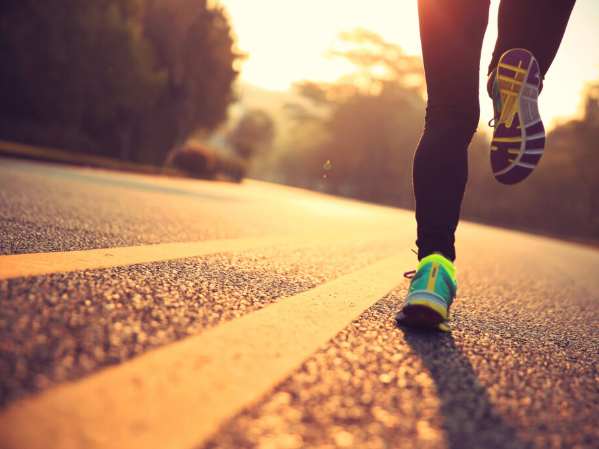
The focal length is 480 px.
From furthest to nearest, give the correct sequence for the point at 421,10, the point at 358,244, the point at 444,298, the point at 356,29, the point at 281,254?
the point at 356,29 > the point at 358,244 > the point at 281,254 > the point at 421,10 > the point at 444,298

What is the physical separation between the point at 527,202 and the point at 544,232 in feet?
33.7

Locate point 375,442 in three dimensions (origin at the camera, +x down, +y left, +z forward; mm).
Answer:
(338, -117, 736)

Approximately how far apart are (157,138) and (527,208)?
31.9m

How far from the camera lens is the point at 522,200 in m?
42.4

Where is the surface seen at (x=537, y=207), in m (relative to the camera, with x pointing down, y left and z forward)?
(-1.53, -21.29, 42.01)

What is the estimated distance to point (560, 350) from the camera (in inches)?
58.1

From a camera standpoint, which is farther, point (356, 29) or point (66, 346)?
point (356, 29)

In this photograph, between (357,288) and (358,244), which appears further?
(358,244)

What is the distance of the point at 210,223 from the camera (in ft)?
12.9

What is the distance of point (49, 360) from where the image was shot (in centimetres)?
82

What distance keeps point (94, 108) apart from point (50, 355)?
26.3 m

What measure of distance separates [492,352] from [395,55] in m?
51.8

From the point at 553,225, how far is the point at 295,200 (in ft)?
120

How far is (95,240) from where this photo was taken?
7.00ft

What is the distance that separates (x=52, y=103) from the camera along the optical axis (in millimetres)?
22160

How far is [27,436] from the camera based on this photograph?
2.05 feet

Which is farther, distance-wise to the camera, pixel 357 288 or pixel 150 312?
pixel 357 288

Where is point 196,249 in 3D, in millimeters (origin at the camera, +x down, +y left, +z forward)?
(121, 496, 2329)

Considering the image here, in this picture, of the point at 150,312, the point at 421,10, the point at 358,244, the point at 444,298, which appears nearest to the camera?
the point at 150,312

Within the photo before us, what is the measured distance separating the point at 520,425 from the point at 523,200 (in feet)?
151

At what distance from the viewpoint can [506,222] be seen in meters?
41.4

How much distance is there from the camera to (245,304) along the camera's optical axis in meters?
1.40
